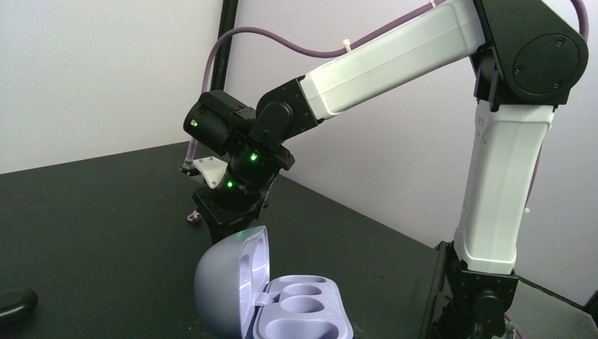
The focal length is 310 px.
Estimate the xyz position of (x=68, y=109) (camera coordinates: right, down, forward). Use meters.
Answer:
(-0.459, -0.122, 0.596)

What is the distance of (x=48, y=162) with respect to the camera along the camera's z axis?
602 millimetres

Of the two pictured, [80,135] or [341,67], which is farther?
[80,135]

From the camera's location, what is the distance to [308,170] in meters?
0.82

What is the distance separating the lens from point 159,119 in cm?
78.7

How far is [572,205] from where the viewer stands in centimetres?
57.7

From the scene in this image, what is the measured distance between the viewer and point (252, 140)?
35.8 cm

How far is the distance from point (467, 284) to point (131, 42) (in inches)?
29.56

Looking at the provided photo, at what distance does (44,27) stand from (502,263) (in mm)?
767

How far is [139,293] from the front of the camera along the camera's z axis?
383 mm

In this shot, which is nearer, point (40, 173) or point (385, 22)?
point (40, 173)

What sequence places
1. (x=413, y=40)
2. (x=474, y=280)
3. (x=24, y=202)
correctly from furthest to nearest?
(x=24, y=202)
(x=474, y=280)
(x=413, y=40)

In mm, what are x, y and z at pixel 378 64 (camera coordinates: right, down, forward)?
(77, -107, 305)

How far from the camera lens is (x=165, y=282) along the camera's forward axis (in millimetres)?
409

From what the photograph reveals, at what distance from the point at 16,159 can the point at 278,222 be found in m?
0.49

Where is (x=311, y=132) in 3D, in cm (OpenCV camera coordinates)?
(2.5, -10.2, 79.2)

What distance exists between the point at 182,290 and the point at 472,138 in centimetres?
59.6

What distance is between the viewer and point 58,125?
59.2 cm

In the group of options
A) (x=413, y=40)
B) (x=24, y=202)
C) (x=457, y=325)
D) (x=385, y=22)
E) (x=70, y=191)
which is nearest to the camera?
(x=413, y=40)

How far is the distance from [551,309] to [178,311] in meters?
0.66

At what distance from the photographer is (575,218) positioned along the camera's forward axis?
580mm

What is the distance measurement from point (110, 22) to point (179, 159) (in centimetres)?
31.5

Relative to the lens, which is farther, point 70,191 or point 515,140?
point 70,191
